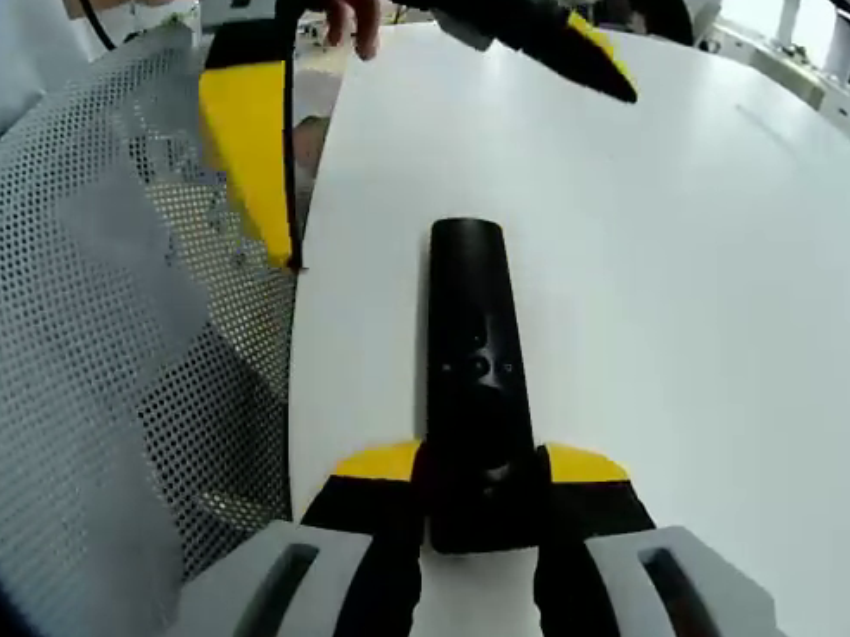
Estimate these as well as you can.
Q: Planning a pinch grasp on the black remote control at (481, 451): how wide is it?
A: I'd say 3.4 cm.
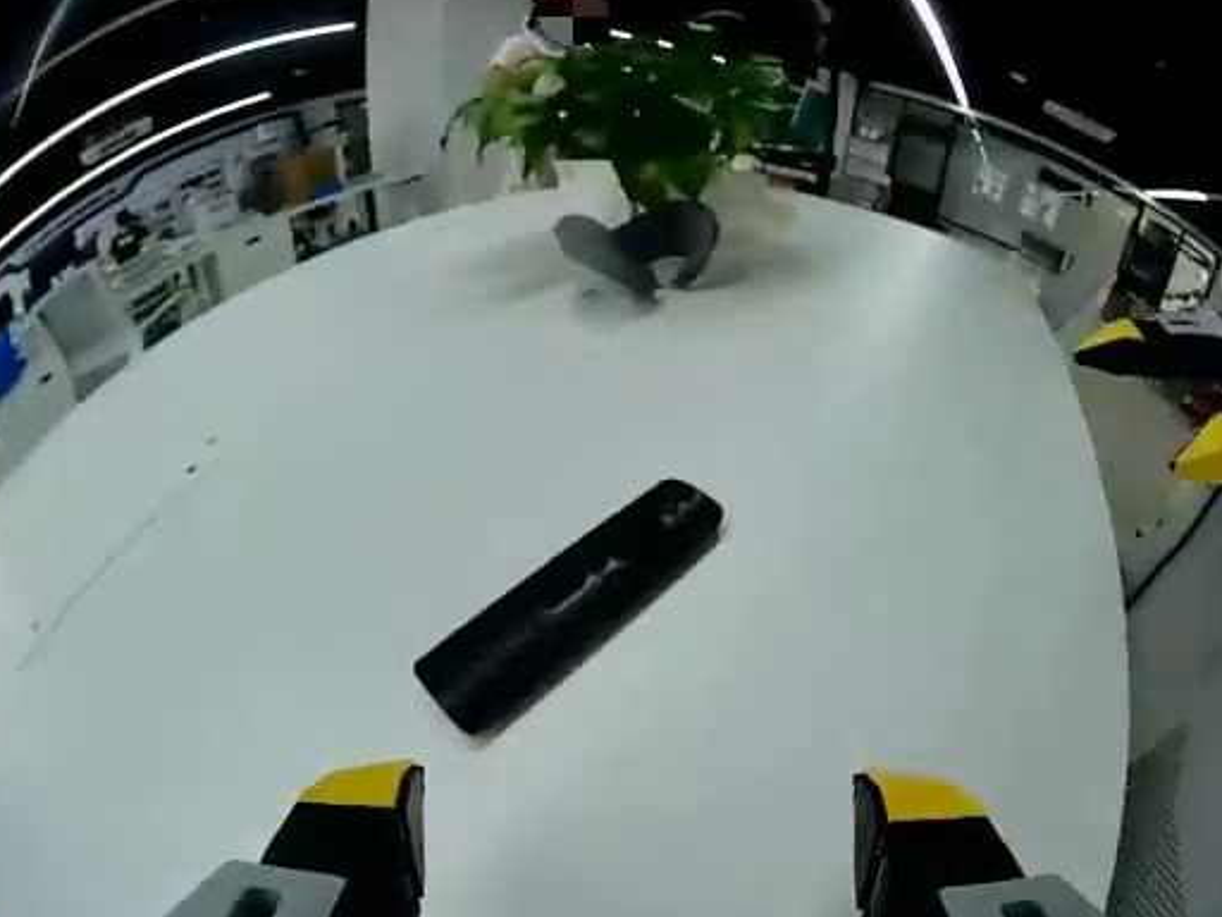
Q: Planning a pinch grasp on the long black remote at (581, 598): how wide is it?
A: I'd say 3.8 cm.
